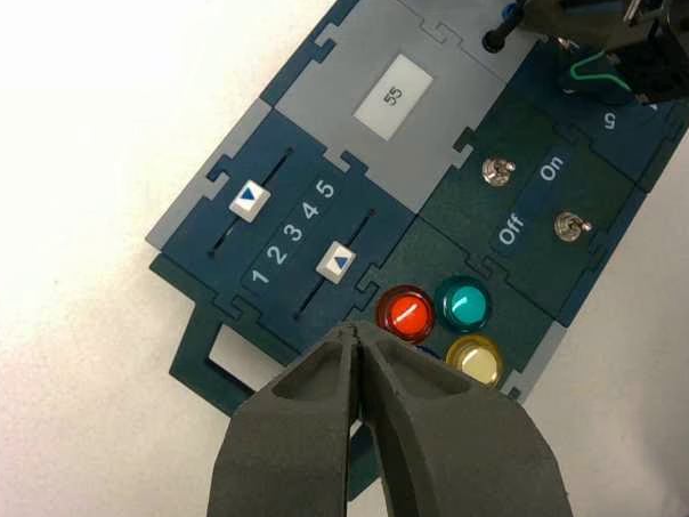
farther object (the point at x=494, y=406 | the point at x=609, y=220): the point at x=609, y=220
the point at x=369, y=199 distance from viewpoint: 277 millimetres
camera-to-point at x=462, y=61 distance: 296 millimetres
